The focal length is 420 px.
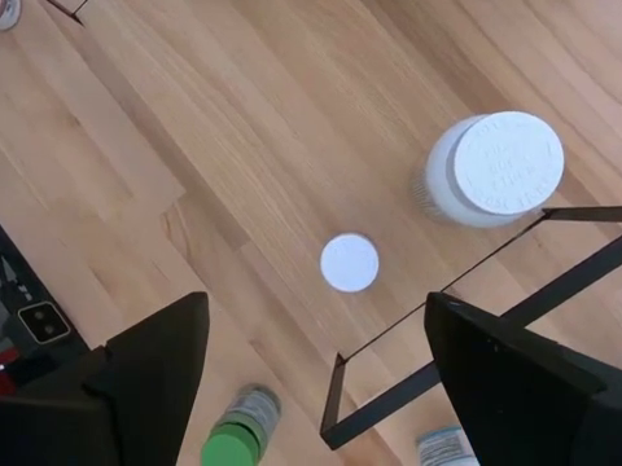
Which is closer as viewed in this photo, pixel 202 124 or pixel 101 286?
pixel 202 124

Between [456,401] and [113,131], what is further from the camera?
[113,131]

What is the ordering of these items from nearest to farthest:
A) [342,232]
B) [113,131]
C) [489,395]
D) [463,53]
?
[489,395] → [342,232] → [463,53] → [113,131]

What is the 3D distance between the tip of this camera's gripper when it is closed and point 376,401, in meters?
0.13

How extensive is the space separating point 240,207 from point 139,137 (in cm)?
15.1

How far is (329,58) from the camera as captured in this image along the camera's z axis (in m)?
0.35

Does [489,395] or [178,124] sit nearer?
[489,395]

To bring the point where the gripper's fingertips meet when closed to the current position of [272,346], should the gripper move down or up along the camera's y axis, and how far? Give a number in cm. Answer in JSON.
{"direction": "down", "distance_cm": 9.3}

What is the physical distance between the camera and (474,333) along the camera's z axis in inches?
3.37

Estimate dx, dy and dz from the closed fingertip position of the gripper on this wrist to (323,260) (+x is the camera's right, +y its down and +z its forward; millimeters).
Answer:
(5, -1, 170)

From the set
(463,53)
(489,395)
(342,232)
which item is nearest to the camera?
(489,395)

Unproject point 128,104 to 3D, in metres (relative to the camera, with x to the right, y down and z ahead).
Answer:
(-0.190, -0.134, 0.425)

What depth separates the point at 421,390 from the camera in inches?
8.52

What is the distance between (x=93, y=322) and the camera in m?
0.44

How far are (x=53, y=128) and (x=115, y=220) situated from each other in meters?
0.12

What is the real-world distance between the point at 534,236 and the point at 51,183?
0.49 metres

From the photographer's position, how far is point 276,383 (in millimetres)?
413

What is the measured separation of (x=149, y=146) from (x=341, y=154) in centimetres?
20.5

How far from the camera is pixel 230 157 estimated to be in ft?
1.20

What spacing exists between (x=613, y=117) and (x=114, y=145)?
46.6 cm

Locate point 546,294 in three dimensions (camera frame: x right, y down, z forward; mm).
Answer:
(112, 30, 207)

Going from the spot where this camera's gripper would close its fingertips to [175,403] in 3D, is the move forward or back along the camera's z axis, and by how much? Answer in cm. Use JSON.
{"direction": "back", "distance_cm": 2.9}

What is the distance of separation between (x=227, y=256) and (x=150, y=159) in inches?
5.07

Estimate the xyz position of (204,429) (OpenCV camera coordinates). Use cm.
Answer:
(-11.1, 20.4, 42.4)

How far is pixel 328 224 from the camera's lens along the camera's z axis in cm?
35.8

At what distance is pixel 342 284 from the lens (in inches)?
10.95

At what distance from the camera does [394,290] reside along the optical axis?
13.89 inches
